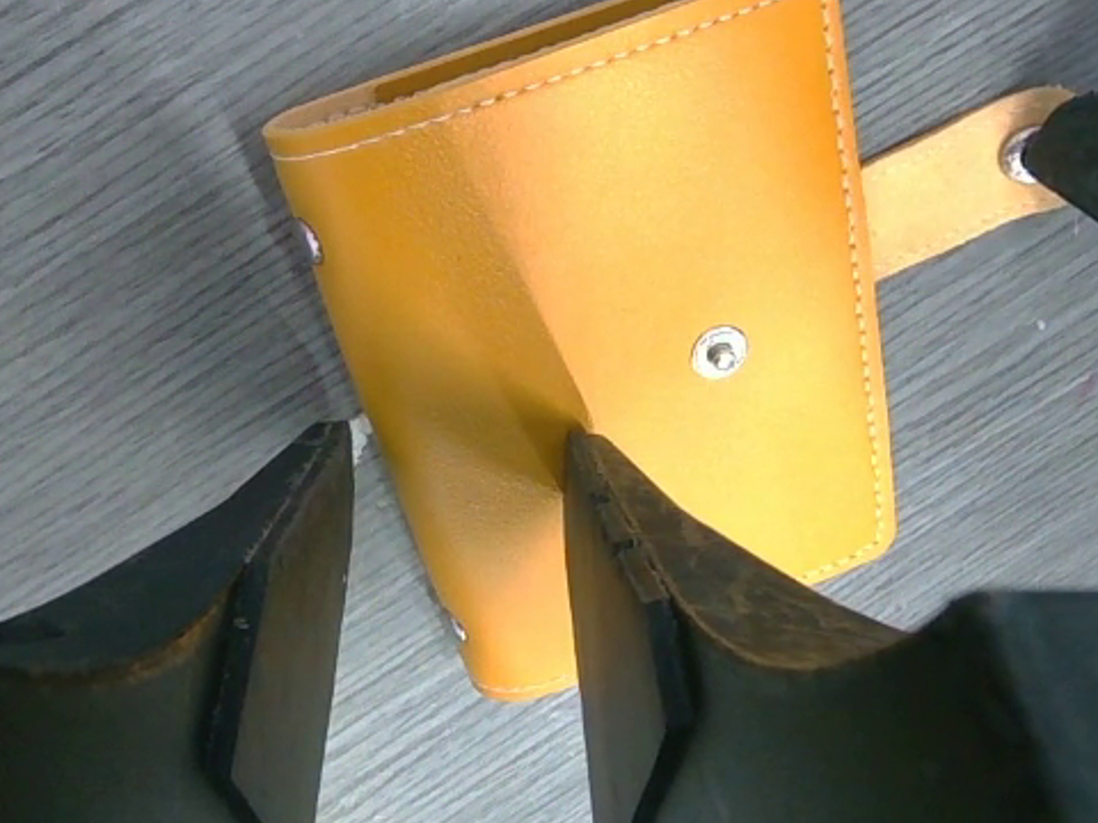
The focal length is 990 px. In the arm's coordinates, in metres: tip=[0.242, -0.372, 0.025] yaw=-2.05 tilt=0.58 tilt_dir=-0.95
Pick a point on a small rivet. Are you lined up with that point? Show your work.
Small rivet: at (721, 348)
Going straight down, the gripper lands at: (447, 450)
Error right in the image ≈ 0.041 m
Error up in the image ≈ 0.015 m
Image right, in the arm's axes = (cos(yaw), sin(yaw)) = (cos(-2.05), sin(-2.05)) = (-0.461, -0.887)
Image up, in the arm's axes = (-sin(yaw), cos(yaw)) = (0.887, -0.461)
Move = error right × image right + error up × image up = 0.041 × (-0.461, -0.887) + 0.015 × (0.887, -0.461) = (-0.006, -0.043) m
New position = tip + move = (0.242, -0.372) + (-0.006, -0.043) = (0.236, -0.415) m
Length of the move = √((-0.006)² + (-0.043)²) = 0.043 m
Lined up (within 0.02 m)? 0.043 ≥ 0.02, so no
